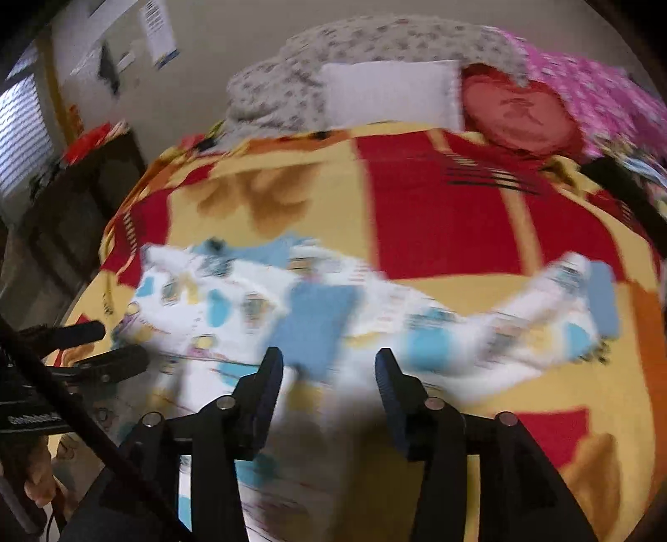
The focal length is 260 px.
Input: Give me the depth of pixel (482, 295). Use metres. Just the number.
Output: 0.158
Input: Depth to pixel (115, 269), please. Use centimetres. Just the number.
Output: 30.4
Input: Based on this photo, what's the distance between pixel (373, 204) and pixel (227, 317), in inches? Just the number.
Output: 5.9
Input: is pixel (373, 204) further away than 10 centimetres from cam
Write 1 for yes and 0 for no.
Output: 1
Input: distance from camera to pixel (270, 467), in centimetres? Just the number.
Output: 10.8
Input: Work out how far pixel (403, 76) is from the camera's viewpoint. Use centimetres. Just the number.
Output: 55.1
